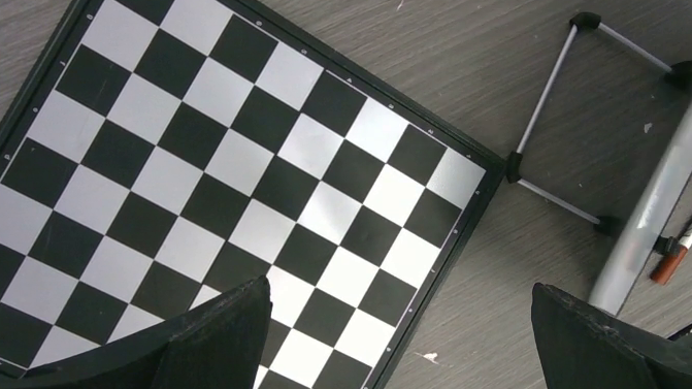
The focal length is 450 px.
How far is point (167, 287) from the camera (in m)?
0.315
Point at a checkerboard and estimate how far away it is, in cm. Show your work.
Location: (208, 165)
Edges: (17, 126), (394, 347)
Span in the image = sqrt((394 - 17)**2 + (347 - 126)**2) = 437 px
Real span ~ 30.0 cm
Depth = focal length * real span / span in the image = 450 * 30.0 / 437 = 30.9 cm
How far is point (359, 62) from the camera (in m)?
0.345
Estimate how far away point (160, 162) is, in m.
0.307
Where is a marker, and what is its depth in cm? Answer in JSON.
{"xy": [666, 267], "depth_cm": 40.5}
